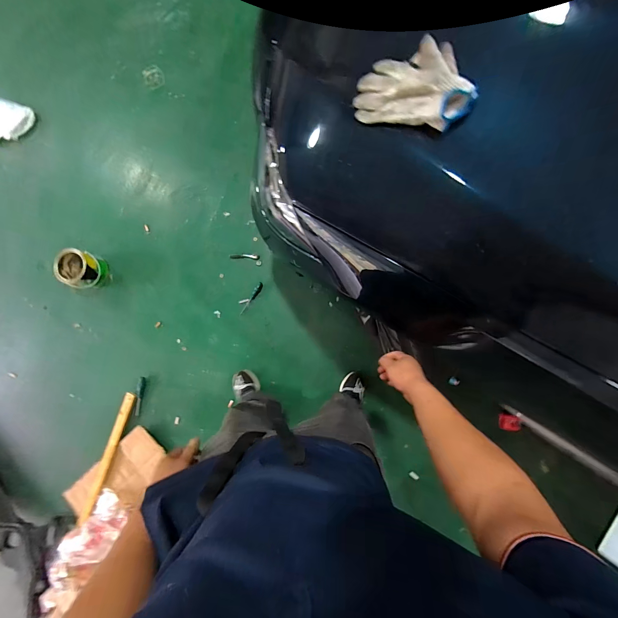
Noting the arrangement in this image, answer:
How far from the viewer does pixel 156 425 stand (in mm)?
1462

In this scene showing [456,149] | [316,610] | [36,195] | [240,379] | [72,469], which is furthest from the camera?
[36,195]

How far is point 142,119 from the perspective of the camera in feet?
5.13

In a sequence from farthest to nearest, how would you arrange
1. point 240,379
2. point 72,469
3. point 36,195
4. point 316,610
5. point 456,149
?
point 36,195
point 72,469
point 240,379
point 456,149
point 316,610

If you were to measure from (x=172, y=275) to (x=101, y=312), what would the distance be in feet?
1.38

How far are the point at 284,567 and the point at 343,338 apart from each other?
1.16m

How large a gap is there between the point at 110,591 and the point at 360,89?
2.864ft

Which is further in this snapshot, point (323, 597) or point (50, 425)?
point (50, 425)

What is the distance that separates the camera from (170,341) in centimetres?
147.5

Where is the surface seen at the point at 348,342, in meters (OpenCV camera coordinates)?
(0.176, 0.151, 1.371)

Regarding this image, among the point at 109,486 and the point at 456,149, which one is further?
the point at 109,486

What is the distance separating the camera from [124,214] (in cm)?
154.4

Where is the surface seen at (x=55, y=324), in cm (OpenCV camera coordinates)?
(-129.4, 7.8, 154.8)

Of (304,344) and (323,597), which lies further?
(304,344)

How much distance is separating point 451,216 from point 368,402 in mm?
979

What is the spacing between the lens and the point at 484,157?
0.52 m

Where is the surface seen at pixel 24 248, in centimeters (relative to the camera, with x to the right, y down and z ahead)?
(-158.2, -33.5, 168.9)

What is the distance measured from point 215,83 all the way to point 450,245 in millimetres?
1622

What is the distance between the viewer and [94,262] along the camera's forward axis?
1.41 m

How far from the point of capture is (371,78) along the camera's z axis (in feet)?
1.89

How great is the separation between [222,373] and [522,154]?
4.373 feet

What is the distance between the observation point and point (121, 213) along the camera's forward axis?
1.55 metres

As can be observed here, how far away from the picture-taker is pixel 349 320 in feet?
4.50
